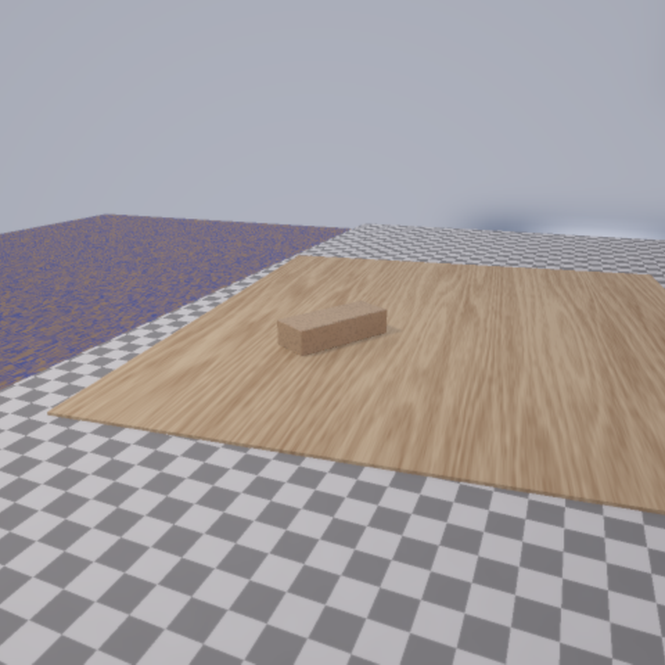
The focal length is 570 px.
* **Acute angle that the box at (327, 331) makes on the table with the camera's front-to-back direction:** 52 degrees
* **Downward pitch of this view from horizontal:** 20 degrees
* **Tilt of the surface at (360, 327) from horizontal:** 90 degrees
